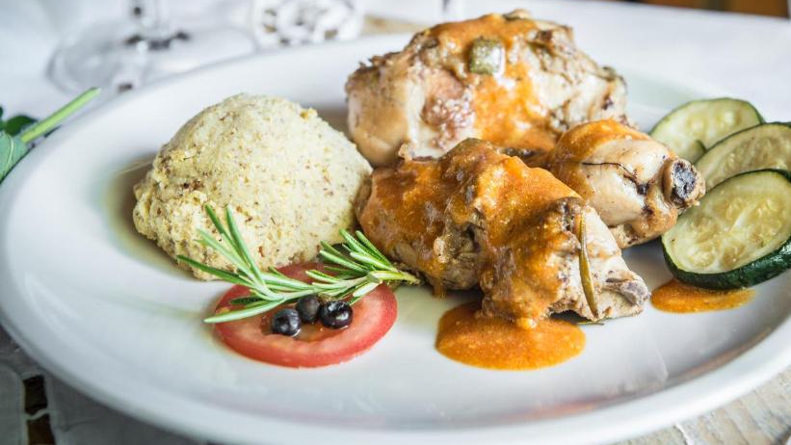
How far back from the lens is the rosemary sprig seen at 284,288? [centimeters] 42.6 cm
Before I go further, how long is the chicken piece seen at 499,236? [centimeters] 8.3 cm
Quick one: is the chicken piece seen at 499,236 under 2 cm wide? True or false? false
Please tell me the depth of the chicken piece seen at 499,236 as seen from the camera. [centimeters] 42.8 cm
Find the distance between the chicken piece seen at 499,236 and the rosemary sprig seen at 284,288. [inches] 2.4 in
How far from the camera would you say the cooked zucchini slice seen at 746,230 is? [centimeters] 45.3 cm
